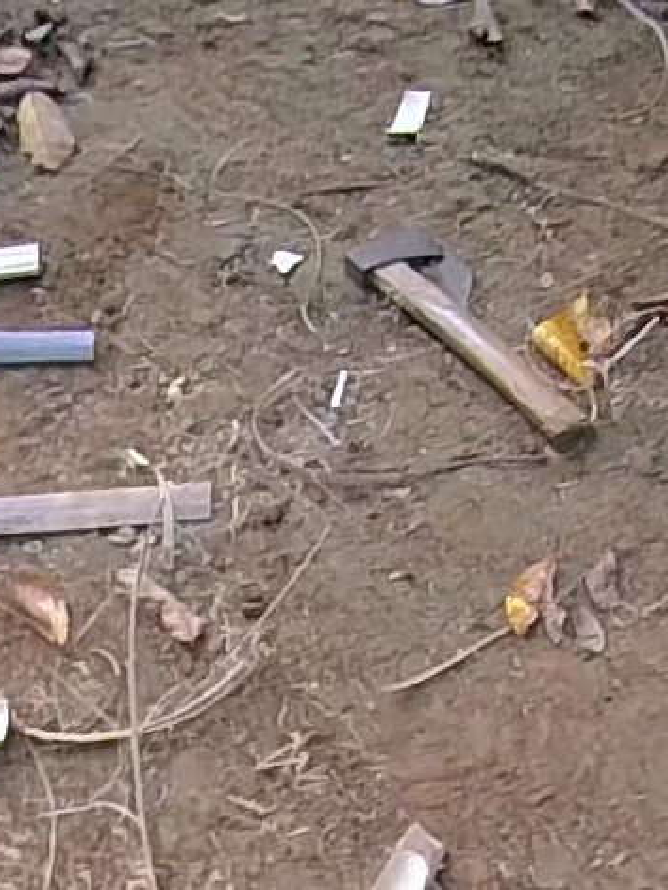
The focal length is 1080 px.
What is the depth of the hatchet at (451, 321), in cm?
91.5
